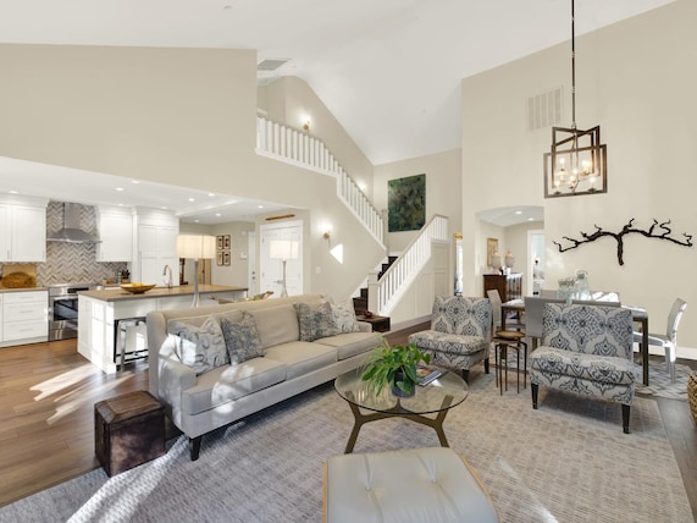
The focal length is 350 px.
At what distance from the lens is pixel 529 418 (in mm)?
2959

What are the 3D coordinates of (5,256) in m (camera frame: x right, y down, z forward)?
(-5.57, -0.09, 5.90)

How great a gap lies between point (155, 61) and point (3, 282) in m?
4.52

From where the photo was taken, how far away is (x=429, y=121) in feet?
26.6

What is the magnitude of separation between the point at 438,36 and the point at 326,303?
5252 millimetres

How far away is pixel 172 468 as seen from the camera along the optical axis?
2379 mm

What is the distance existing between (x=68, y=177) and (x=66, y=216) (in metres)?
2.67

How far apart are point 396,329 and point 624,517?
493 centimetres

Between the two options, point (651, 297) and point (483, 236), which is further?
point (483, 236)

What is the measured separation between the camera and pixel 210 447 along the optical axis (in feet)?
8.60

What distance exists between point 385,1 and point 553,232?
4526 millimetres

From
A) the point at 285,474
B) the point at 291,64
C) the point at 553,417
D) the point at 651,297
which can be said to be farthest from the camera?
the point at 291,64

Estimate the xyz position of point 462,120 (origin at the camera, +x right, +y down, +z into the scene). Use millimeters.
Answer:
(2384, -2942, 7098)

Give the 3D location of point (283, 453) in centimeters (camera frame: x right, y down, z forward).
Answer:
(-46, 139, 251)

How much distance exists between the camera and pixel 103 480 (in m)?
2.27

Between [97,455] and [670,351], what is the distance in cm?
556

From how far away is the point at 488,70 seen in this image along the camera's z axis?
6.50 metres

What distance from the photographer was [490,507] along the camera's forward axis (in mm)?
1385

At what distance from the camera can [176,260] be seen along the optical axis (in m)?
7.81

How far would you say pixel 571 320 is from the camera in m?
3.38

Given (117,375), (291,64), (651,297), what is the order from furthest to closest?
1. (291,64)
2. (651,297)
3. (117,375)

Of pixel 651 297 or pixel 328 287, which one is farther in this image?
pixel 328 287

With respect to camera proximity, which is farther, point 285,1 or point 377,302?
point 377,302
